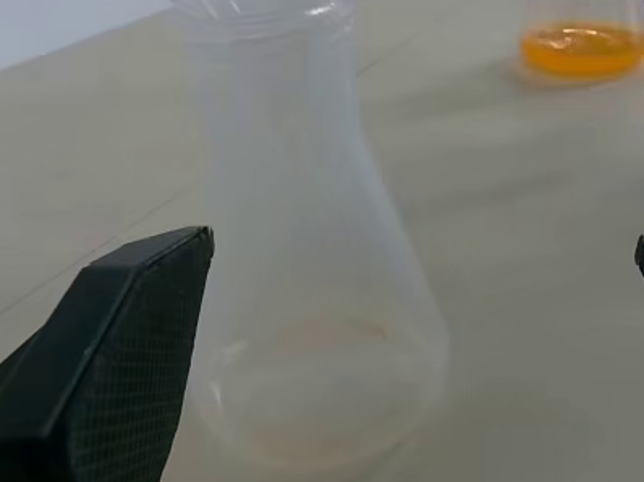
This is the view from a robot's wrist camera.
Query: How far into the scene is the spot at <371, 416>, counting from the camera? I need it in centimetres.
Result: 20.5 cm.
Query: Between the spot at <576, 8> and the spot at <101, 369>, how far is it? I need it in centimetres.
Result: 42.4 cm.
Query: Determine the distance from the spot at <165, 322> to the spot at <97, 274>. I need it in centimetres.
Result: 1.2 cm.
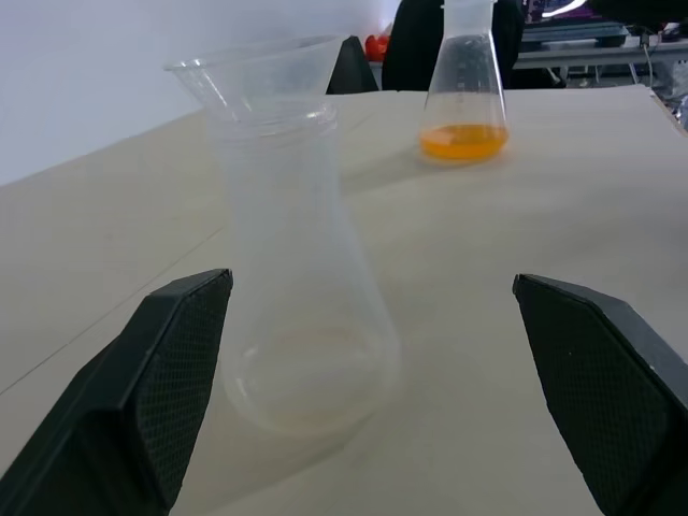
Query: How far into the scene is the spot at <600, 439>, counting from the camera? I need it in centimetres.
Result: 6.9 cm.
Query: Between the spot at <606, 470> and the spot at <146, 347>, how far is it? I need it in centimetres.
Result: 7.5 cm.
Query: Determine the distance from the spot at <344, 426> to the spot at <600, 439>. I need it in centimetres.
Result: 13.1 cm.
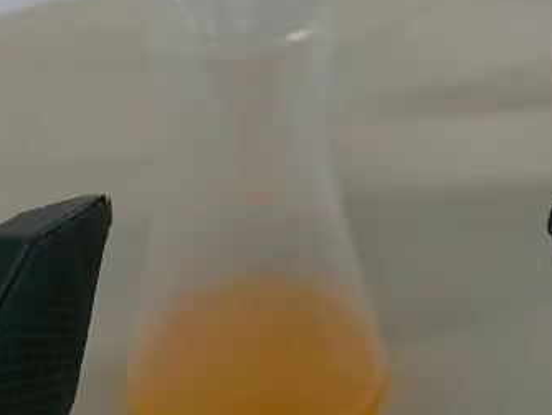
Query: How far into the scene is the spot at <68, 410>, counting from the camera? I need it in centimetres.
Result: 8.4 cm.
Query: Between the spot at <68, 410> and the spot at <50, 271>, how far is it? I need it in centimetres.
Result: 2.0 cm.
Query: Determine the distance from the spot at <71, 305> to the spot at <68, 281>. I need it in centimetres.
Result: 0.4 cm.
